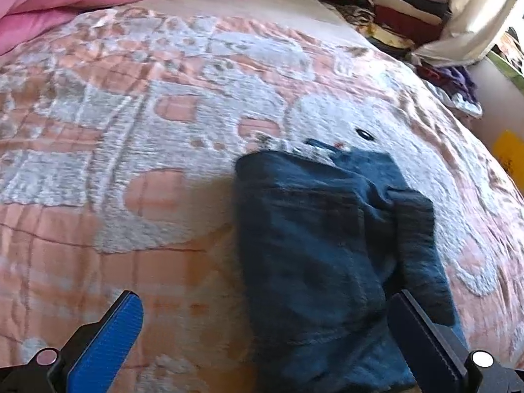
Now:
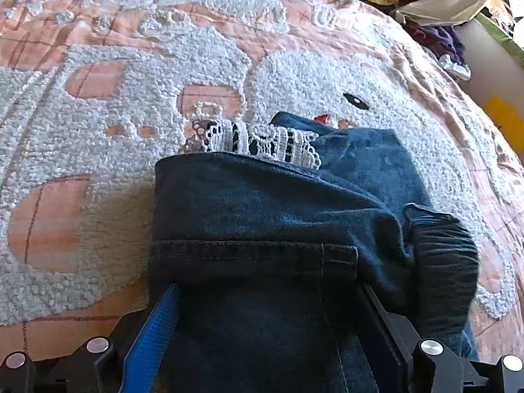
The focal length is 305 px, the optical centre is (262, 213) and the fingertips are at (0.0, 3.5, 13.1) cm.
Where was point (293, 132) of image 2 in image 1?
[319, 149]
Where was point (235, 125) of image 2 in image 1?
[282, 141]
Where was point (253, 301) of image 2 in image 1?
[301, 228]
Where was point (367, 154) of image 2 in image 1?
[367, 167]
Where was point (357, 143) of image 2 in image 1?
[360, 160]
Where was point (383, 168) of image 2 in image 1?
[379, 176]
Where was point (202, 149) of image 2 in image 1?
[266, 149]
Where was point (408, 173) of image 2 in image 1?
[398, 181]
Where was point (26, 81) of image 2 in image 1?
[120, 102]
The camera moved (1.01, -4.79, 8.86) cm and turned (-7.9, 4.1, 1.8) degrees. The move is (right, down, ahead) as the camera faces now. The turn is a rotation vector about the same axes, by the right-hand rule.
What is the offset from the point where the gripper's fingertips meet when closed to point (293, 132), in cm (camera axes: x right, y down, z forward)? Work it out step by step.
Same point in image 1: (319, 149)
Lens distortion: small
Corrected for the turn = (319, 149) rotated by (7.9, -4.1, -1.8) degrees = (296, 103)
Disparity in y = 103 - 132 = -29 px
Pixels from centre = 103 - 213 = -110 px
Depth = (focal length * move down - pixels from centre * move ahead) / disparity = (305 * (-4.79) - (-110) * 8.86) / (-29) = (-1460.95 - (-974.6)) / (-29) = -486.35 / (-29) = 16.8 cm
Right of the camera: about 1.8 cm
Down from the camera: about -4.6 cm
Offset = (right, down, depth) - fingertips = (1.8, -4.6, 16.8) - (0.0, 3.5, 13.1) = (1.8, -8.1, 3.7) cm
Between the fingers? no
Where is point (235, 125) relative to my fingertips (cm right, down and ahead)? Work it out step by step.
Same point in image 1: (282, 141)
Lens distortion: small
Corrected for the turn = (282, 141) rotated by (7.9, -4.1, -1.8) degrees = (257, 95)
Disparity in y = 95 - 125 = -30 px
Pixels from centre = 95 - 213 = -118 px
Depth = (focal length * move down - pixels from centre * move ahead) / disparity = (305 * (-4.79) - (-118) * 8.86) / (-30) = (-1460.95 - (-1045.48)) / (-30) = -415.47 / (-30) = 13.8 cm
Right of the camera: about -1.3 cm
Down from the camera: about -4.1 cm
Offset = (right, down, depth) - fingertips = (-1.3, -4.1, 13.8) - (0.0, 3.5, 13.1) = (-1.3, -7.6, 0.7) cm
Between the fingers? no
